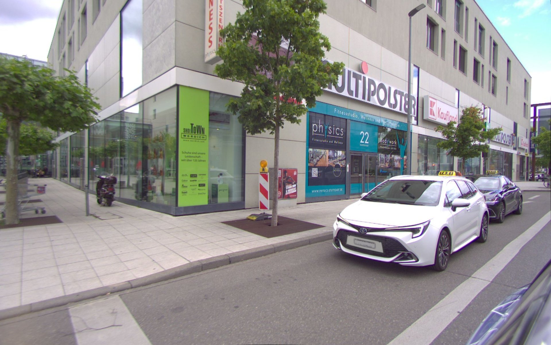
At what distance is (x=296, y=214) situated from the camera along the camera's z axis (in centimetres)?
886

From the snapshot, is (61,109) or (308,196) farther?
(308,196)

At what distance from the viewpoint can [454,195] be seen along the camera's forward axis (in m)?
5.50

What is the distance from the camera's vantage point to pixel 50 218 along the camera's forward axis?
8171mm

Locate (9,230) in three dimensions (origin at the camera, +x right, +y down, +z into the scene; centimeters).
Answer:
(-579, 130, 628)

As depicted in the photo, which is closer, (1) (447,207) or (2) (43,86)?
(1) (447,207)

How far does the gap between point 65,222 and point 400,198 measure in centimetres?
800

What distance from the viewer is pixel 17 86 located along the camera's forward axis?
250 inches

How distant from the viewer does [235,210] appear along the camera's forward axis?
30.7ft

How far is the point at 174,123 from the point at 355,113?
29.1 ft

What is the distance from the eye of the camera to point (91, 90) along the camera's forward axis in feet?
27.0

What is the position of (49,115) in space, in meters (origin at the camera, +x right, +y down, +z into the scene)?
(-6.25, -1.45, 8.01)

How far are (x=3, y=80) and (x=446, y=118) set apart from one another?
923 inches

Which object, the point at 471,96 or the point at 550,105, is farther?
the point at 550,105

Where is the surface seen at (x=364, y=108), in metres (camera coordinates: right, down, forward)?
(4.63, -2.91, 14.28)

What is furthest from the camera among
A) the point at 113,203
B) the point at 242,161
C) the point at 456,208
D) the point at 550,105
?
the point at 550,105

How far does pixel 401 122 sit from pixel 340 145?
6145 millimetres

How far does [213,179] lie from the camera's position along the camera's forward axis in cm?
972

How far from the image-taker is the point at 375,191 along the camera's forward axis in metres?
5.81

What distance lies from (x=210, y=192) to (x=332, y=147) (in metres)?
6.00

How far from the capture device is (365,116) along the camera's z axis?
567 inches

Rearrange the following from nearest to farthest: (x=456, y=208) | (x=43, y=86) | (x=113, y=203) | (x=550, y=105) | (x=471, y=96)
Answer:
(x=456, y=208) → (x=43, y=86) → (x=113, y=203) → (x=471, y=96) → (x=550, y=105)

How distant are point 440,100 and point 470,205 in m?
17.1
